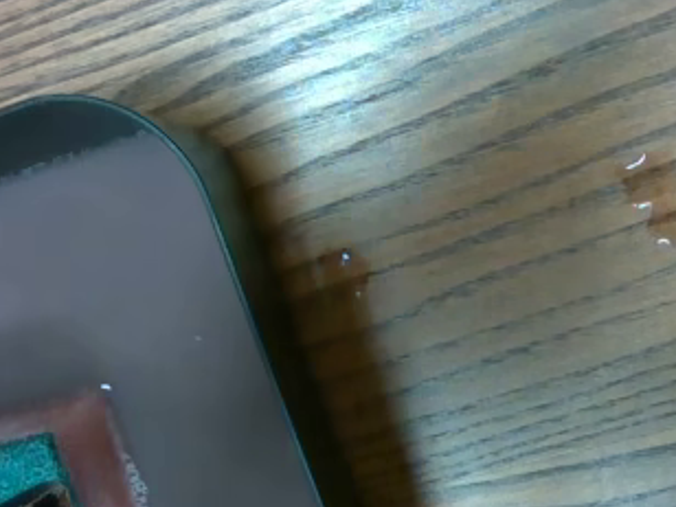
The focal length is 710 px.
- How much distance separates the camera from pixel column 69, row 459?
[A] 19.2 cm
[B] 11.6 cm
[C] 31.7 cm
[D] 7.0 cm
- A
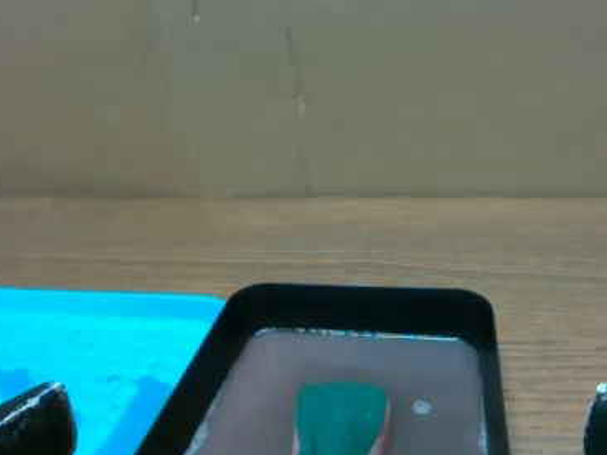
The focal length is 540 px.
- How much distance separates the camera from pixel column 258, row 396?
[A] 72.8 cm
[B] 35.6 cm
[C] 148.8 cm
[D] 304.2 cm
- B
